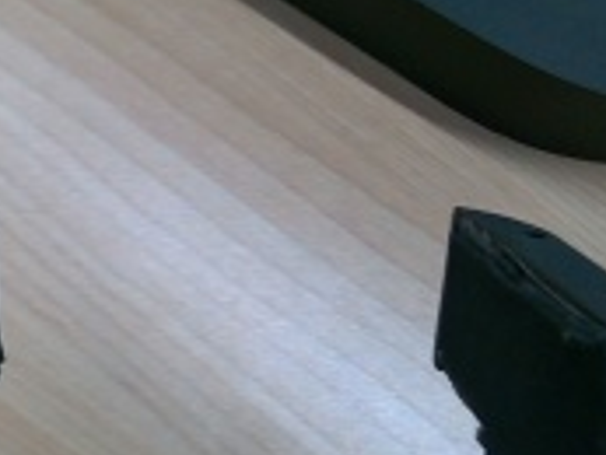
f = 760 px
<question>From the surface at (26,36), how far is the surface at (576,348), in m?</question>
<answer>0.171</answer>
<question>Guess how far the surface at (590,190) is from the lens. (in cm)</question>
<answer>21.2</answer>
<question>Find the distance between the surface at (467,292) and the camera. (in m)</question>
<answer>0.099</answer>
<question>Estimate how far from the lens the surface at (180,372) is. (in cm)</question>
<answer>17.7</answer>
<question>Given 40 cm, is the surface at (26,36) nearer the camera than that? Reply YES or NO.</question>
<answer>YES.</answer>
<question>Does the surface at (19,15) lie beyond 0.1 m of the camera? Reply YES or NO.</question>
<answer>YES.</answer>
